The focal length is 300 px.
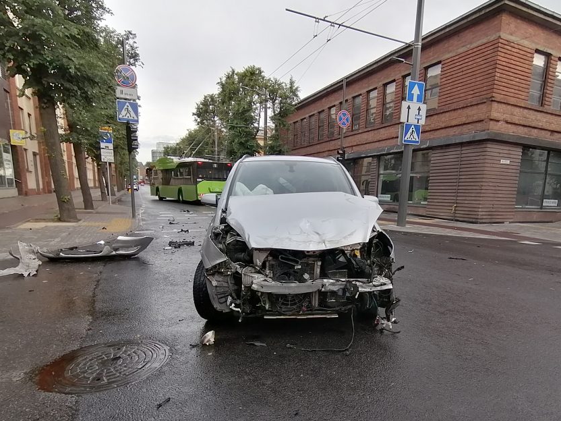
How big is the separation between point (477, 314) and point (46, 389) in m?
4.49

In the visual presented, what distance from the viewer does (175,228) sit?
10754mm

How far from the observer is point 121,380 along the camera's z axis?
2.34 m

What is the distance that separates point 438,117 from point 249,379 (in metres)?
16.4

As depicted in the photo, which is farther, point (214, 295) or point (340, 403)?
point (214, 295)

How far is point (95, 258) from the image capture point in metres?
6.15

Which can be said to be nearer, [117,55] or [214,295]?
[214,295]

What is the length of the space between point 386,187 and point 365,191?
1.75 meters

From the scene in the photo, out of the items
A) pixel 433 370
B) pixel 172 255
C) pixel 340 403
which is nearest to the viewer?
pixel 340 403

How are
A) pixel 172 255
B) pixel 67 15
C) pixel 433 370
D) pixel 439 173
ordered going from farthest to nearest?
pixel 439 173
pixel 67 15
pixel 172 255
pixel 433 370

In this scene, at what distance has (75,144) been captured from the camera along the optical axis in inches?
552

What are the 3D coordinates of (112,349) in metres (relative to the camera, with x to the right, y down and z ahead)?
(-1.54, 1.28, 2.81)

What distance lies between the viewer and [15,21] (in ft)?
26.6

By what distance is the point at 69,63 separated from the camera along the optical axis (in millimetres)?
7989

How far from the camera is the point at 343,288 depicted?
2.64 m

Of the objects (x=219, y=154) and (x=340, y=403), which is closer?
(x=340, y=403)

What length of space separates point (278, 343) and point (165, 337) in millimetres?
1149

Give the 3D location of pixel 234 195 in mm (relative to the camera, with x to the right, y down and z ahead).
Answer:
(-573, -192, 3843)

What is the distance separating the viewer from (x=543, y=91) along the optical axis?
14047mm

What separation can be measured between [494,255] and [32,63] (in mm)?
12575

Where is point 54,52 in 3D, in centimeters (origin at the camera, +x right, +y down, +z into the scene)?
(-585, -409, 793)

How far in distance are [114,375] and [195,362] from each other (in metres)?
0.61

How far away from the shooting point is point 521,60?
13137mm
